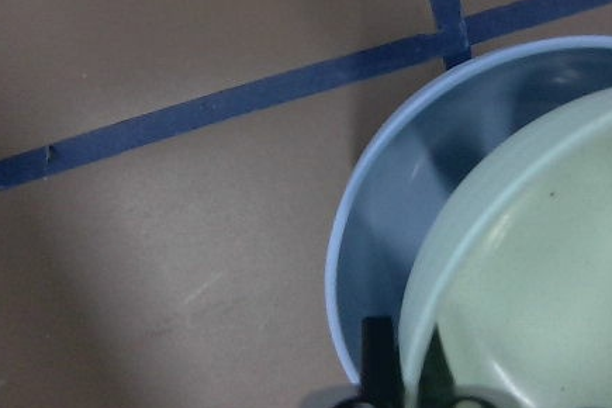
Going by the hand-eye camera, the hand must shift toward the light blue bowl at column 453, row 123 up.
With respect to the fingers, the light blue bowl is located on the right.
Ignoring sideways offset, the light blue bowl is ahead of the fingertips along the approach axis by 60 millimetres.
